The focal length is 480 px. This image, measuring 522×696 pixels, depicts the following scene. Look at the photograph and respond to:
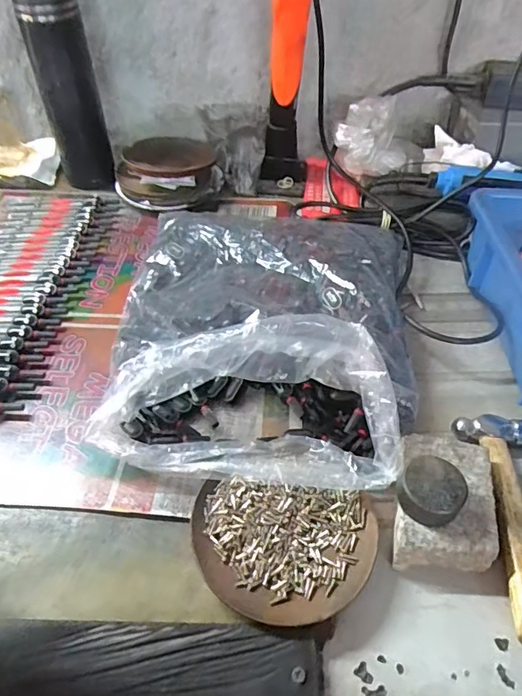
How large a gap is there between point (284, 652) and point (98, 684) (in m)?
0.099

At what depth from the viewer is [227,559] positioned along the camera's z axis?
0.294 metres

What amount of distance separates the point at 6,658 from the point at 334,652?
0.178 meters

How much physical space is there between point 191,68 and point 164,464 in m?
0.489

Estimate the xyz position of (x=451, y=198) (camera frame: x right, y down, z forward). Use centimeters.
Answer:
(20.0, -15.8, 50.7)

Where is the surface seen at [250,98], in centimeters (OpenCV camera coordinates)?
(-1.3, -31.8, 61.3)

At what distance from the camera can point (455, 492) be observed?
0.287m

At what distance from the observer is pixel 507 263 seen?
406 mm

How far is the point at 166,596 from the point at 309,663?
9.1 cm

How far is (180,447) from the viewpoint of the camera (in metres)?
0.330

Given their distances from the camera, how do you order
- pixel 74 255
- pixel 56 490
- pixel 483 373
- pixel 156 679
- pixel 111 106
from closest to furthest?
pixel 156 679, pixel 56 490, pixel 483 373, pixel 74 255, pixel 111 106

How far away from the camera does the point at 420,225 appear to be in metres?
0.552

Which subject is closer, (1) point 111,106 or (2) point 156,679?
(2) point 156,679

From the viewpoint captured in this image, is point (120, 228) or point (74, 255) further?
point (120, 228)

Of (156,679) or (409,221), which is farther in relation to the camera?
(409,221)

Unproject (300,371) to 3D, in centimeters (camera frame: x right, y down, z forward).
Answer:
(3.1, 1.8, 37.1)

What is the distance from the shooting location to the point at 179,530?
0.316 m

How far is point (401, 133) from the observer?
636 mm

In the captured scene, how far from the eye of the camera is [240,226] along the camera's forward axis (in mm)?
497

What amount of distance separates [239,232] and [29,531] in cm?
31.9

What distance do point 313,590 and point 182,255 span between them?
0.326 metres

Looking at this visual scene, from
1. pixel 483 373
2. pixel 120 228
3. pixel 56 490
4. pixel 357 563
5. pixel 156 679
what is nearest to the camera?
pixel 156 679

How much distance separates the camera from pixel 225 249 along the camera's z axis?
0.480 metres
